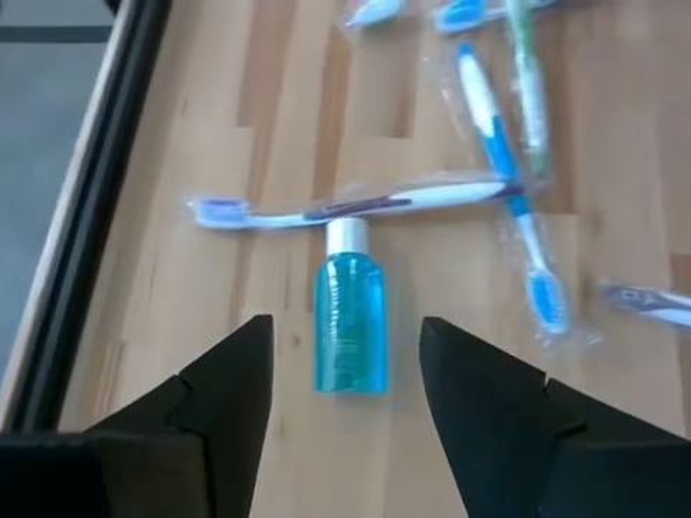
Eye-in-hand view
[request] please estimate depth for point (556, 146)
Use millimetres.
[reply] Around 272 millimeters
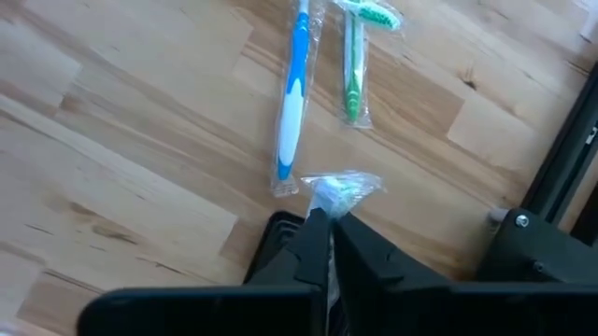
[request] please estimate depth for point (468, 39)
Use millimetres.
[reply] Around 240 millimeters
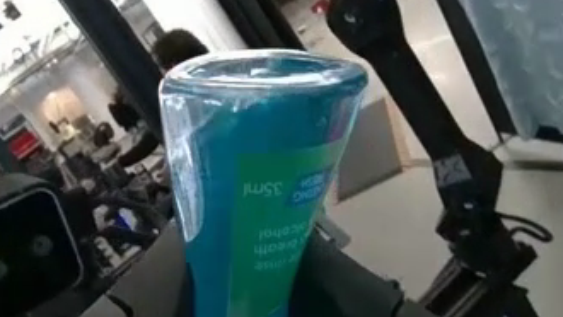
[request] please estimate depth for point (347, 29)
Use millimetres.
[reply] Around 622 millimeters
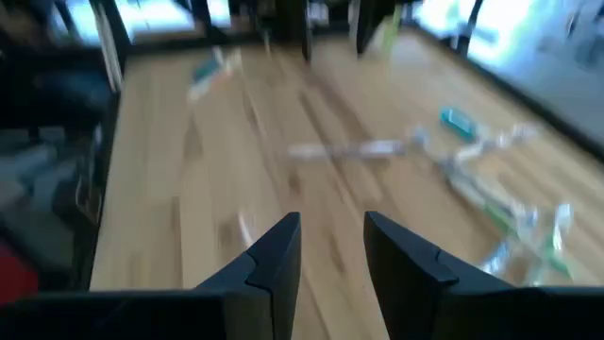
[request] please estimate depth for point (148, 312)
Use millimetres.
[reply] Around 34 millimeters
